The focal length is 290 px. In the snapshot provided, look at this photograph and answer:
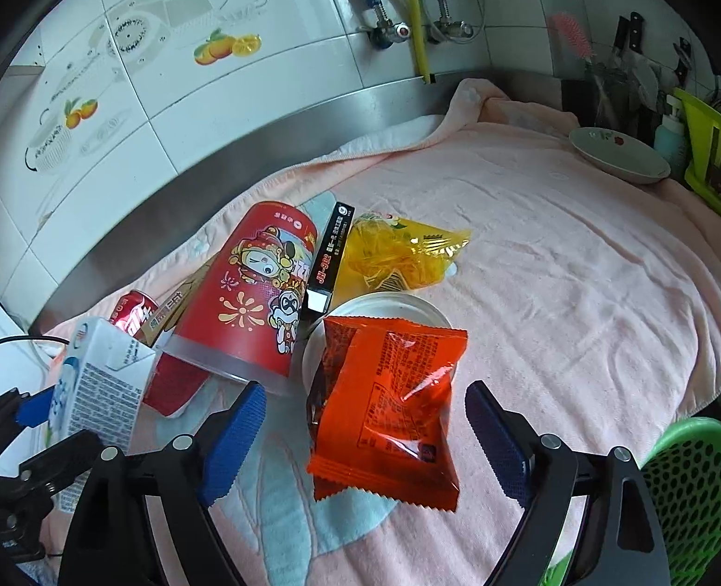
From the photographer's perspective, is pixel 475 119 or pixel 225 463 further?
pixel 475 119

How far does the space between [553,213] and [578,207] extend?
0.129 feet

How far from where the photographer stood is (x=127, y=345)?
0.344 ft

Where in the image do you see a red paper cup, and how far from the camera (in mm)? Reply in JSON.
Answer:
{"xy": [252, 299], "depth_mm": 143}

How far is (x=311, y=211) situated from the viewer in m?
0.352

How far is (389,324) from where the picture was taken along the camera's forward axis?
0.150 metres

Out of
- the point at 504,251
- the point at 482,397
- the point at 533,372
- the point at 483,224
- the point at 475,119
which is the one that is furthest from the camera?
the point at 475,119

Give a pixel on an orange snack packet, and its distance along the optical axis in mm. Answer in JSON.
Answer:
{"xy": [387, 401], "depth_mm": 108}

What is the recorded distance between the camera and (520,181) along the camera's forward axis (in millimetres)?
279

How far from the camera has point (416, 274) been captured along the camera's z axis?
7.25 inches

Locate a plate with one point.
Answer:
[615,154]

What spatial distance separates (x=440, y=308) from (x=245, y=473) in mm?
177

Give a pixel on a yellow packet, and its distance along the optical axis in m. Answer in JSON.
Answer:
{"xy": [401, 257], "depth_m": 0.180}

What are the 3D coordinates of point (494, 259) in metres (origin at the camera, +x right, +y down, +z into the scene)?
(0.108, -0.028, 0.214)

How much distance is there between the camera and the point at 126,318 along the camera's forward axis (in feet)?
0.719

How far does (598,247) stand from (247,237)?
279mm

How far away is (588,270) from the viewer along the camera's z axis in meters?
0.176

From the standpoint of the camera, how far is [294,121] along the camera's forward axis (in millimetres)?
361

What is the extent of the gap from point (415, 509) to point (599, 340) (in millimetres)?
157

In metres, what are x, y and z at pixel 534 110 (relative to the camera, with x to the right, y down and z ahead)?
(0.311, -0.336, 0.368)

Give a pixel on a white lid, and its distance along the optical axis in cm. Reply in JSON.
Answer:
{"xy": [387, 308], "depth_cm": 19.5}

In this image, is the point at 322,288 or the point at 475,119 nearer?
the point at 322,288

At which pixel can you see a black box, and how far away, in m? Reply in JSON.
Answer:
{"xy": [329, 257], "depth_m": 0.213}
